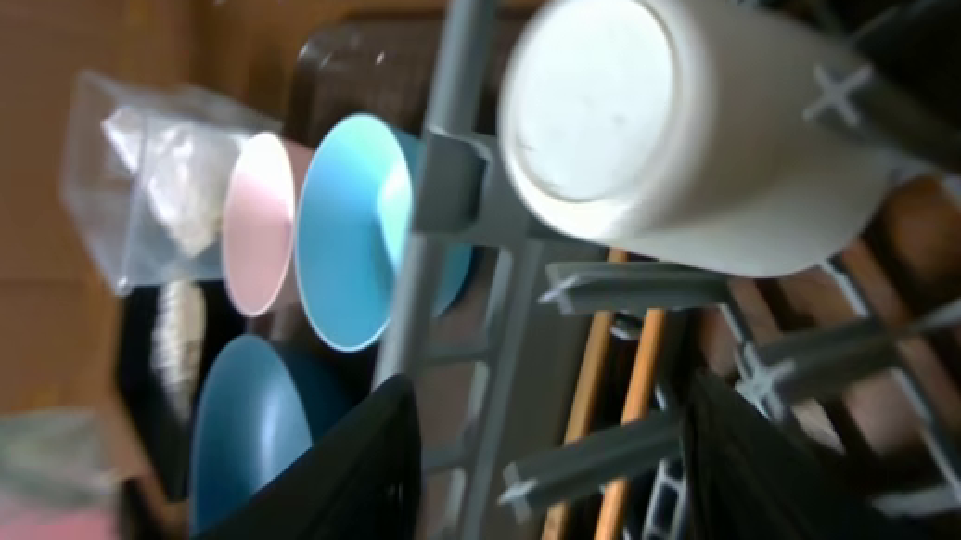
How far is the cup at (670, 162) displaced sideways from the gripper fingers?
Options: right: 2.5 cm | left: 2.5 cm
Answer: right: 2.5 cm
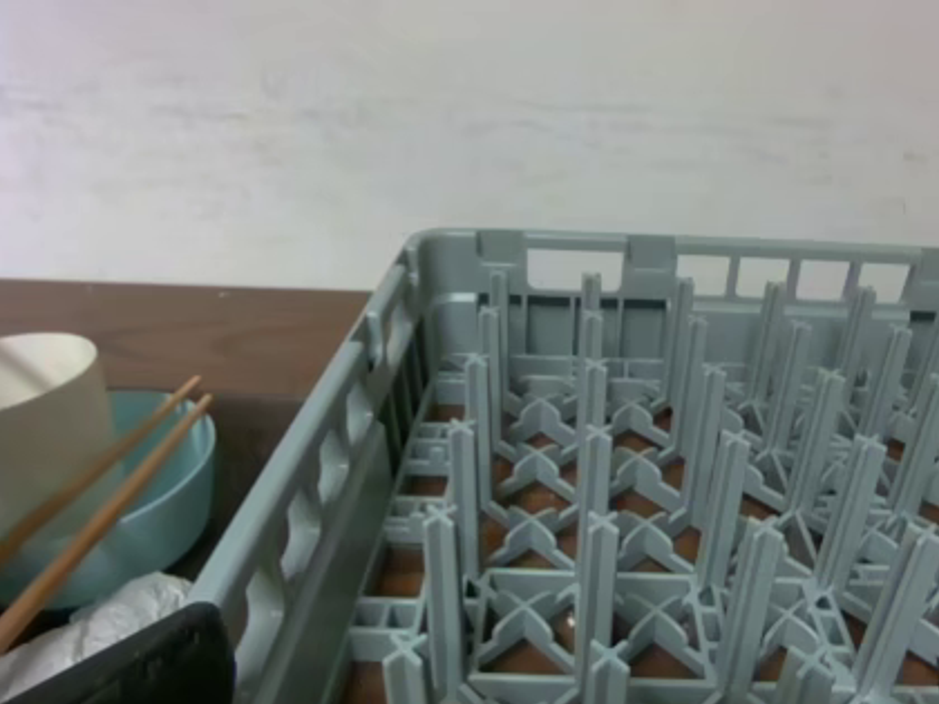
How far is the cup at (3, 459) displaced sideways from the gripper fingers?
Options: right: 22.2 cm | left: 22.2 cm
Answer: left: 22.2 cm
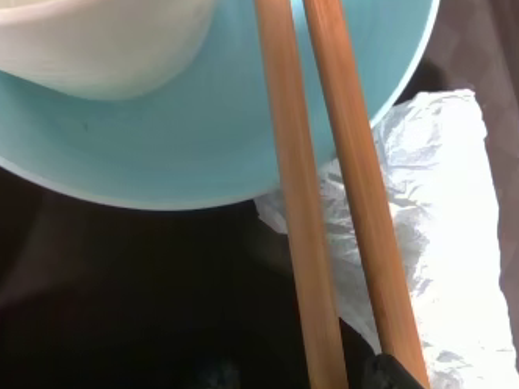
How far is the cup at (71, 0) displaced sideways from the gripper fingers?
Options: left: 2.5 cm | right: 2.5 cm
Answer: left: 2.5 cm
